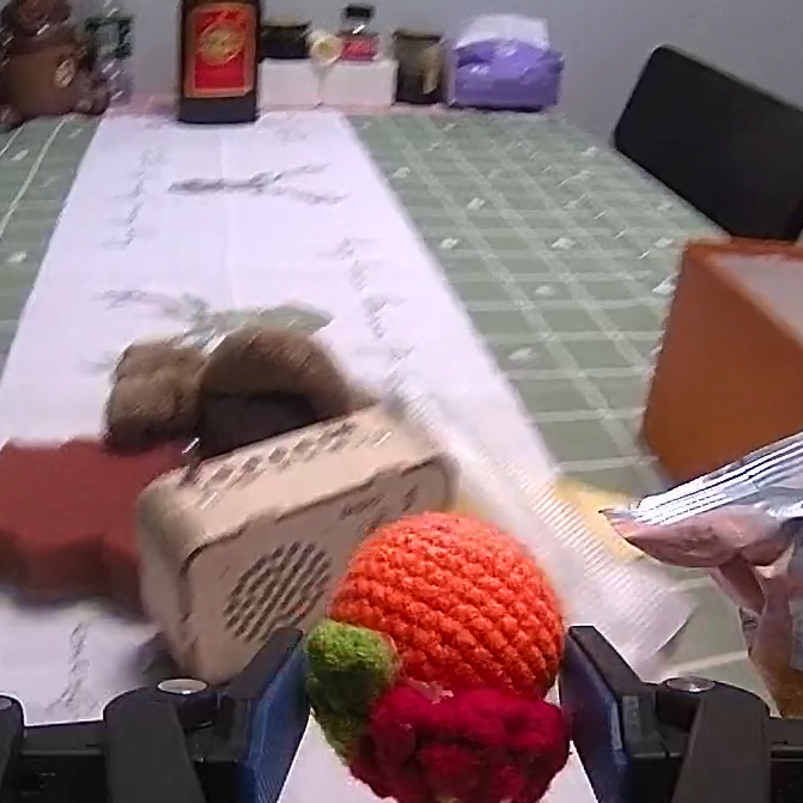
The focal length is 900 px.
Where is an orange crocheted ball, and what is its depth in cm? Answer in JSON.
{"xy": [443, 585], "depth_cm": 13.9}
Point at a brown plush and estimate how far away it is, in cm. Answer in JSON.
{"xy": [263, 385], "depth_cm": 36.1}
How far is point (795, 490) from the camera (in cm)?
18.2
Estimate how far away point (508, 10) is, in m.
1.138
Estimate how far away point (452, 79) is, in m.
1.100
